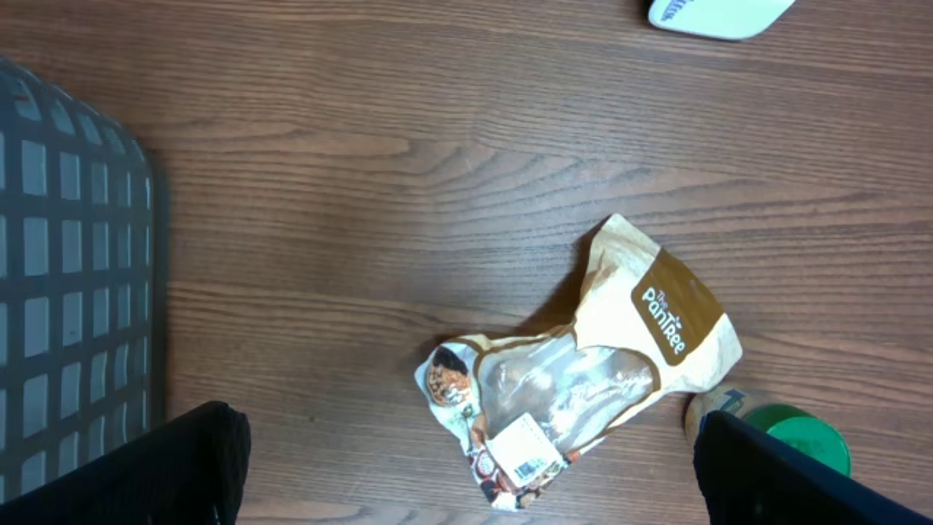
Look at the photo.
Project the fingertip-to-green-lidded jar vector onto the approach axis: how long is it? In centimeters, please. Around 15.0 centimeters to go.
Moving forward 28 centimeters along where it's aimed, does the hand stay short of the grey basket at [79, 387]? Nope.
left shift needed to align gripper with the grey basket? Yep.
Determine whether the green-lidded jar is positioned to the right of the gripper in the frame. Yep.
